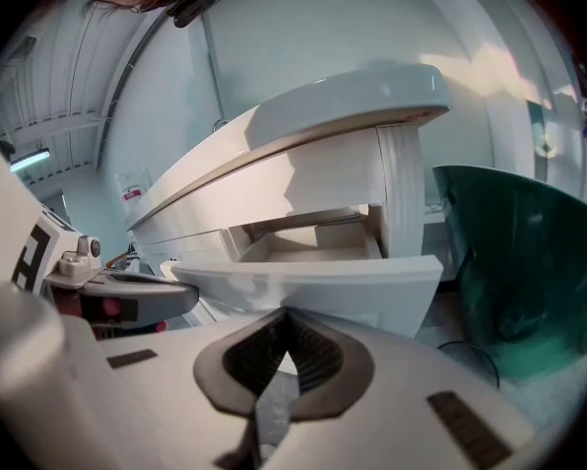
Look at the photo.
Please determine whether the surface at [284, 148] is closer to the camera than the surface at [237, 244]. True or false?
True
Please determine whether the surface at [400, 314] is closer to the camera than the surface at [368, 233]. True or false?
True
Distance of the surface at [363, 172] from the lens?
16.0 centimeters
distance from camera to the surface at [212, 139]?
16.4 centimeters
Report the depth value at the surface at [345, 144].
15.2 centimeters
